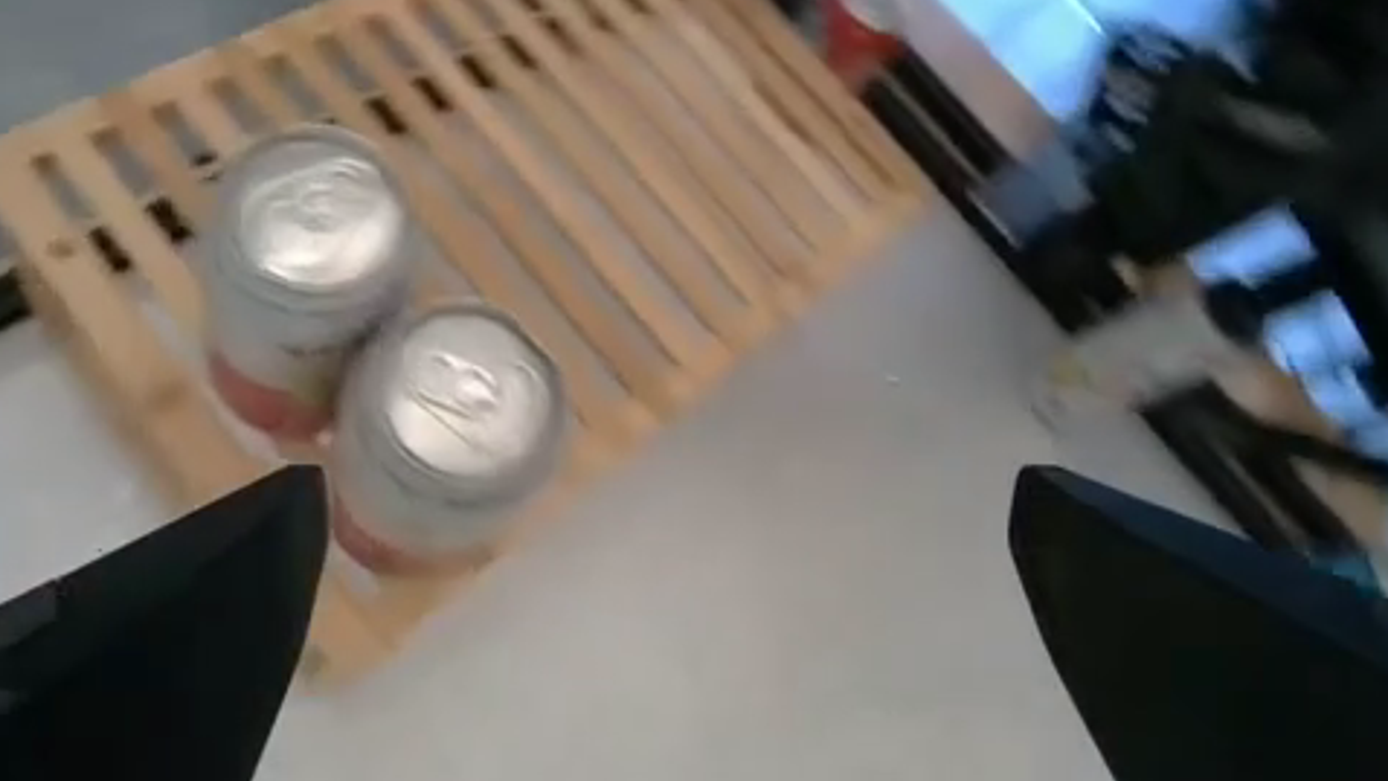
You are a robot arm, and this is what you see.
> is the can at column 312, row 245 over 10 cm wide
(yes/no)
No.
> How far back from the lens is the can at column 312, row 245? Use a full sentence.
The photo places the can at column 312, row 245 at a depth of 25.5 cm.
